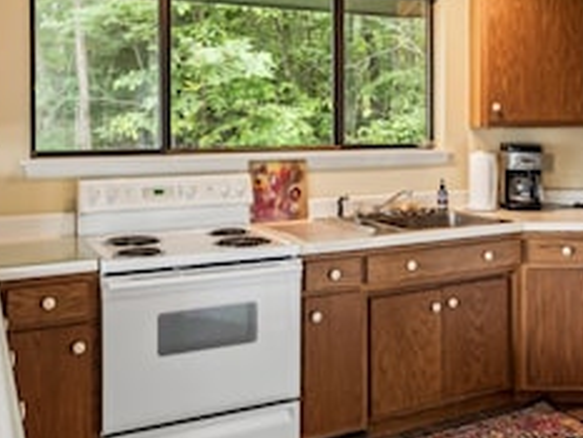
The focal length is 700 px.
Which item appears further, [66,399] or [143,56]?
[143,56]

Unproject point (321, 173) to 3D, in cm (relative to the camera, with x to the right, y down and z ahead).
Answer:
(17, -24, 355)

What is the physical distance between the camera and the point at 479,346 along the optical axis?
10.7 feet

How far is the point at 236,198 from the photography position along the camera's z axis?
3.29m

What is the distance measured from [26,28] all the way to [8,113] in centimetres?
36

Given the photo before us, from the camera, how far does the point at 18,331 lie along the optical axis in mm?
2498

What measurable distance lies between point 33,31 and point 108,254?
106 centimetres

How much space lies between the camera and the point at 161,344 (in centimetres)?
267

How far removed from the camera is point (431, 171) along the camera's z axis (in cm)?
378

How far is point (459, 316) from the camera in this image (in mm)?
3208

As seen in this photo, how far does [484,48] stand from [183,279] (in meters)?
2.03

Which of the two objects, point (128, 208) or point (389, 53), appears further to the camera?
point (389, 53)

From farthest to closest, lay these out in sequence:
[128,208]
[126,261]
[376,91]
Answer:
[376,91] → [128,208] → [126,261]

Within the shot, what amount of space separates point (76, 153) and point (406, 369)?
67.7 inches

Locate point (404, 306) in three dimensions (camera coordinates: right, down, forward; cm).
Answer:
(51, 37, 308)

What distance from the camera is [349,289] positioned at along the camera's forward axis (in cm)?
297

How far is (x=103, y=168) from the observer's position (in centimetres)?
311

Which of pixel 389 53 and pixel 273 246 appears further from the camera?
pixel 389 53

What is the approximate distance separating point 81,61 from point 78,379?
1.36 metres

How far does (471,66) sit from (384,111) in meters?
0.55

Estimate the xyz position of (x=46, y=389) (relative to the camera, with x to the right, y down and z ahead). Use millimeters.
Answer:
(-815, 559, 2546)

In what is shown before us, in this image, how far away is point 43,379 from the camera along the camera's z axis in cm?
254

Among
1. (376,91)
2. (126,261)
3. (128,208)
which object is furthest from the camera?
(376,91)
